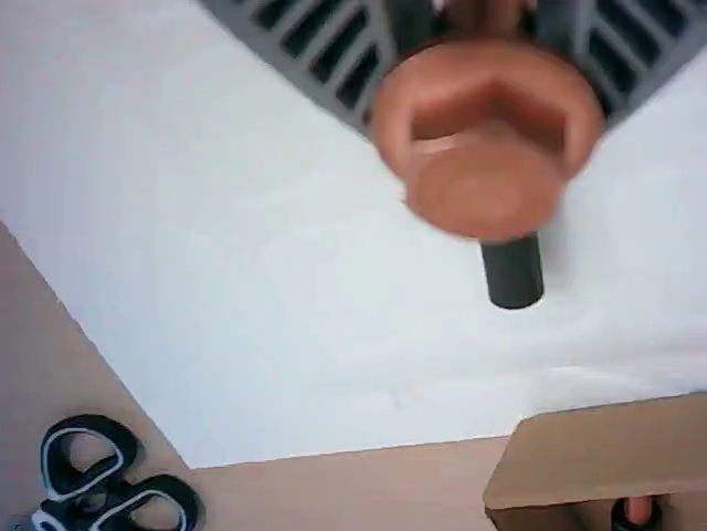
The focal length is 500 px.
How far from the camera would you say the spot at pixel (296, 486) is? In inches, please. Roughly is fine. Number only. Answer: 10
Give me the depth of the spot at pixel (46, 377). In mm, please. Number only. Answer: 246
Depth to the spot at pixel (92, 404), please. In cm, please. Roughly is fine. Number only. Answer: 25
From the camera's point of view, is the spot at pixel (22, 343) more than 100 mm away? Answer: yes
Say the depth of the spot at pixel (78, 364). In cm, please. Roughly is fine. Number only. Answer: 25
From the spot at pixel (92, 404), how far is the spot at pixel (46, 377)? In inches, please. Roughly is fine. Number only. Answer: 1
